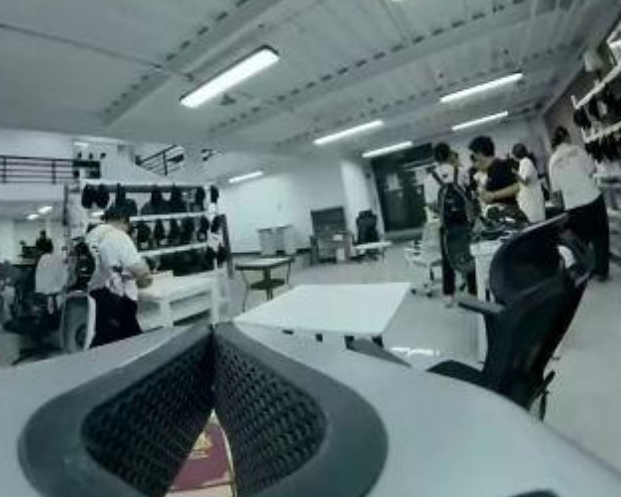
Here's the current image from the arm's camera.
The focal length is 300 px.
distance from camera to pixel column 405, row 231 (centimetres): 613
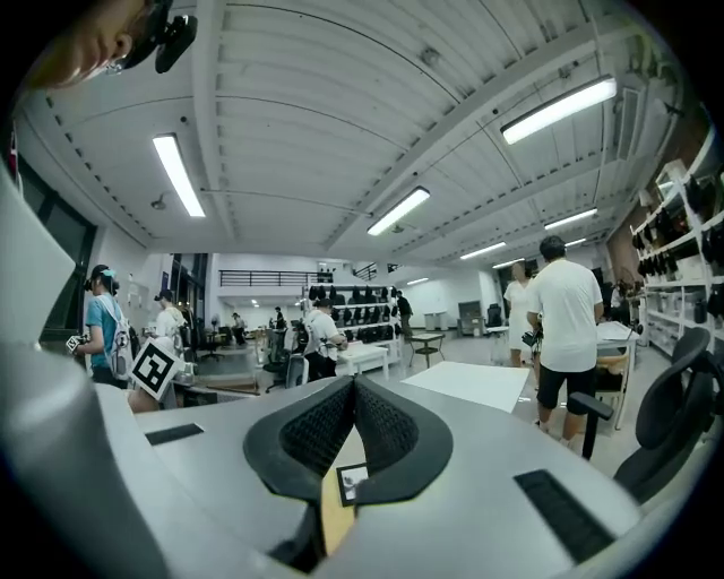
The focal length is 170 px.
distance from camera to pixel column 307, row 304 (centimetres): 326
